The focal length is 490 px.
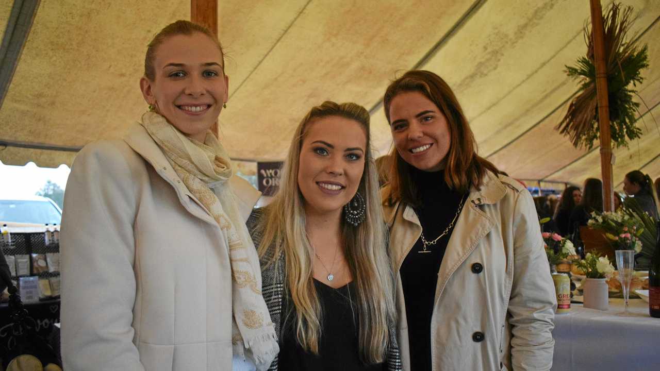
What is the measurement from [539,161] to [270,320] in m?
9.15

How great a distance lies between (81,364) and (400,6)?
4817 mm

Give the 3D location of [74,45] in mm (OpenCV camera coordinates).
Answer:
(-1981, -1089, 3764)

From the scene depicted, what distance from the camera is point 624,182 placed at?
520 centimetres

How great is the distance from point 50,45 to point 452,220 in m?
3.41

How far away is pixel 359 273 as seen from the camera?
157 cm

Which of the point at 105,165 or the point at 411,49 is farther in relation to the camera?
the point at 411,49

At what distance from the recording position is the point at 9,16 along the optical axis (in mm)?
3258

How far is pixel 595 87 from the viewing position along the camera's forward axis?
203 inches

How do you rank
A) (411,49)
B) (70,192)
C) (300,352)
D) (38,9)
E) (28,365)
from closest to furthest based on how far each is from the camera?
1. (70,192)
2. (300,352)
3. (28,365)
4. (38,9)
5. (411,49)

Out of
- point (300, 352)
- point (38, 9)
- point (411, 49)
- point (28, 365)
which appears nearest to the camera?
point (300, 352)

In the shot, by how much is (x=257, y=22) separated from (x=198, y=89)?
11.2ft

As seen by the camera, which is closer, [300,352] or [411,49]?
[300,352]

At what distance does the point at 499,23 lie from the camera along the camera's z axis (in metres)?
5.72

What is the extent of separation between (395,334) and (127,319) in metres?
0.85

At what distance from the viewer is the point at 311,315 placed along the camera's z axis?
4.63 feet

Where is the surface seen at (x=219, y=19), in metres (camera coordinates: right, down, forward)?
(-0.96, -1.43, 4.20)

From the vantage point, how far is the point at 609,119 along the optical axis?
4.90 metres

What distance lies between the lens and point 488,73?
6391 mm

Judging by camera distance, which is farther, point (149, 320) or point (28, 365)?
point (28, 365)

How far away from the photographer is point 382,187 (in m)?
2.07

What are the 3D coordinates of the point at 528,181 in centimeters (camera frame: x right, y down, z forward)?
(422, -9, 1034)

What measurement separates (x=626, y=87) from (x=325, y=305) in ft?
16.7
